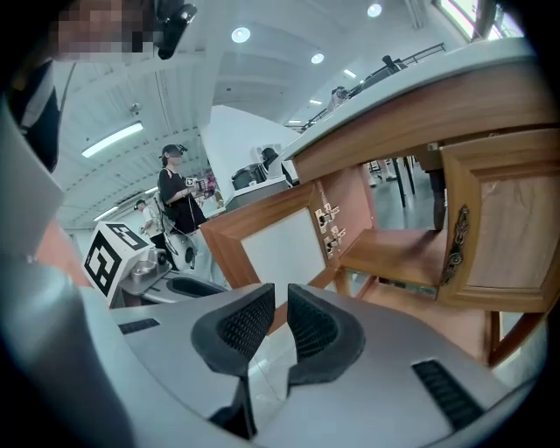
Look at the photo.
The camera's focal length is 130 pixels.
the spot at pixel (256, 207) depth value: 24.8 centimetres.
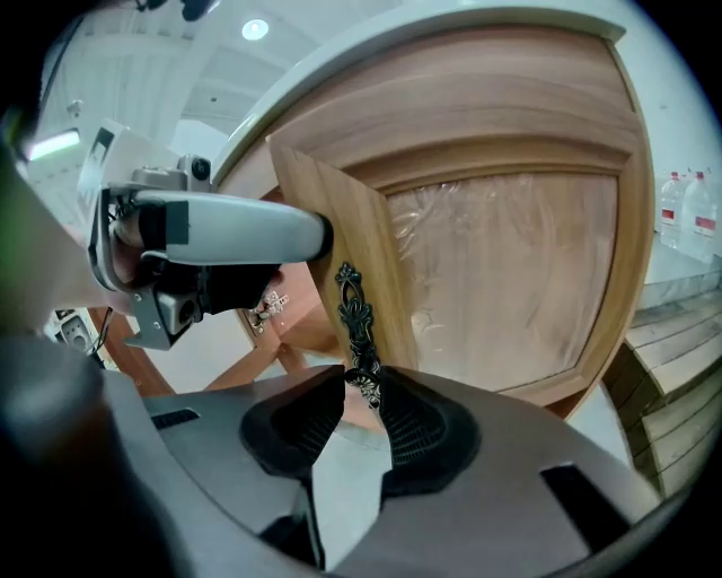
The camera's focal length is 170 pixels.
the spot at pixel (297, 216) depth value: 7.1 centimetres.
